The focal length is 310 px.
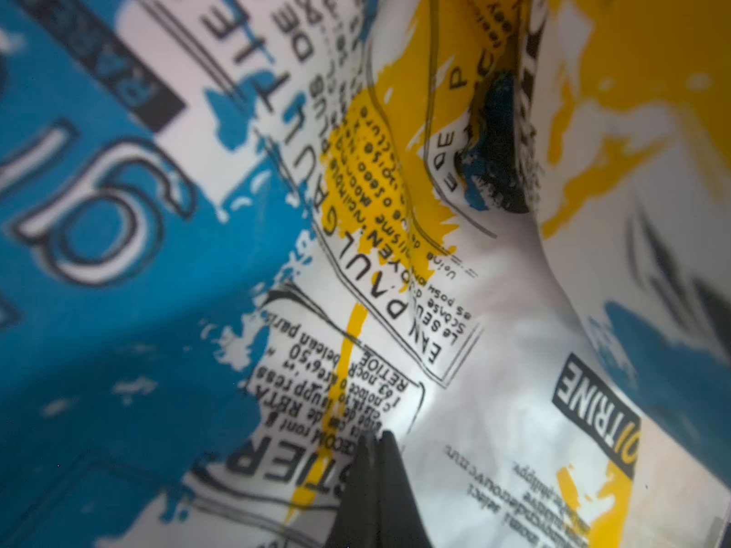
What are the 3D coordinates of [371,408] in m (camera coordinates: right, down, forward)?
(0.002, 0.039, 0.095)

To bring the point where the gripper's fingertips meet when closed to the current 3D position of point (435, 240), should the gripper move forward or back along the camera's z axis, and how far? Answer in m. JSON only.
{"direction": "forward", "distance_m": 0.027}

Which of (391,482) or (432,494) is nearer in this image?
(391,482)

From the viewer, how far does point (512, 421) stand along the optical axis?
11.2 cm

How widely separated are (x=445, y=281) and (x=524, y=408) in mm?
53

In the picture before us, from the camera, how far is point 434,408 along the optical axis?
11.0cm

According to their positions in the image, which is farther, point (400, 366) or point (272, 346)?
point (400, 366)

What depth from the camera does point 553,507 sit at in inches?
4.22

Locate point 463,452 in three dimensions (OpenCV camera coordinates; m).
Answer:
(0.034, 0.058, 0.106)

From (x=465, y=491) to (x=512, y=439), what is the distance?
0.081 ft

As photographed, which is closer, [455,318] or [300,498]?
[300,498]

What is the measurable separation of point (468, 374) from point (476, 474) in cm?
3.1

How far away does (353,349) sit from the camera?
0.306ft

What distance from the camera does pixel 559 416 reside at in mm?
117

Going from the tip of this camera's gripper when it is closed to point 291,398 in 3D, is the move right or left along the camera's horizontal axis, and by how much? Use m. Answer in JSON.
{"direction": "left", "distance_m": 0.023}

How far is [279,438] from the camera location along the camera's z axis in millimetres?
81

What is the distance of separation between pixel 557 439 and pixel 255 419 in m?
0.11

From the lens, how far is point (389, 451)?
8.1 centimetres

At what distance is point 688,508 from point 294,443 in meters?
0.38

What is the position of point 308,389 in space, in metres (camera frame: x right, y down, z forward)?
(-0.016, 0.030, 0.086)

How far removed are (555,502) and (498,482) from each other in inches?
1.02

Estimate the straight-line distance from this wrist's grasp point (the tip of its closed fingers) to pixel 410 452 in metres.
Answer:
0.02

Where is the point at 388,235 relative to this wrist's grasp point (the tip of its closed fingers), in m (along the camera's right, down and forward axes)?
(0.005, -0.063, 0.008)

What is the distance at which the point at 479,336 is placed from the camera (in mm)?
120

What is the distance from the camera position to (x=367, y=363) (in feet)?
0.31
